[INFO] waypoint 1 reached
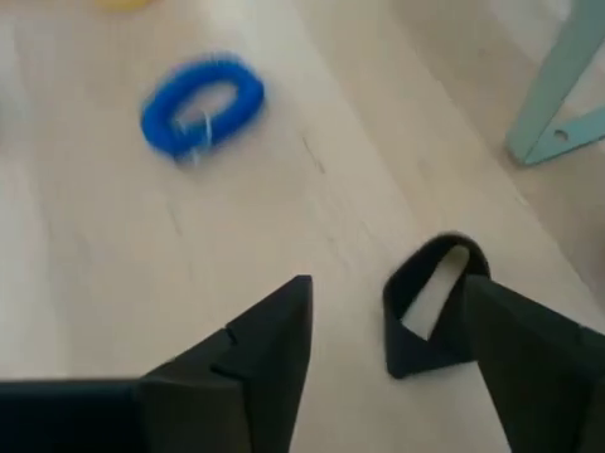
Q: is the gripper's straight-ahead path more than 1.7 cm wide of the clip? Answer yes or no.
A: yes
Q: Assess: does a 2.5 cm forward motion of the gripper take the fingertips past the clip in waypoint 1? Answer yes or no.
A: no
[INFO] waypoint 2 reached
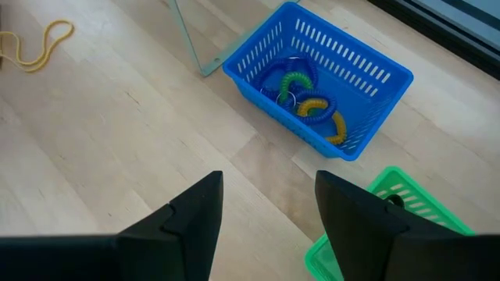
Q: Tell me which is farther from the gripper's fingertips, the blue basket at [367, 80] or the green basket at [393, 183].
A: the blue basket
